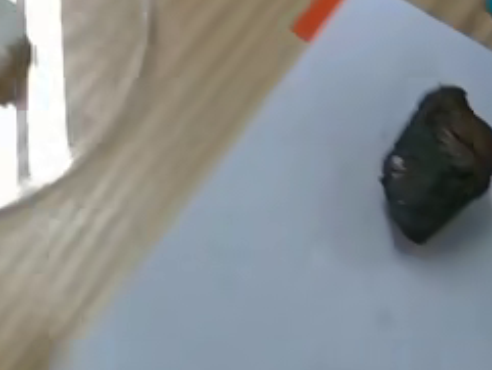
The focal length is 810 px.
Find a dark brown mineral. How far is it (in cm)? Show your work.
Location: (439, 166)
Edges: (386, 202), (483, 121)
Apparent span = sqrt((483 - 386)^2 + (202 - 121)^2) = 126 px
Real span: about 2.3 cm
Depth = focal length * real span / apparent span = 810 * 2.3 / 126 = 14.8 cm
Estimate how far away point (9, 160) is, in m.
0.163
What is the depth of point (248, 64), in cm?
17.2
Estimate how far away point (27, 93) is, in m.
0.169
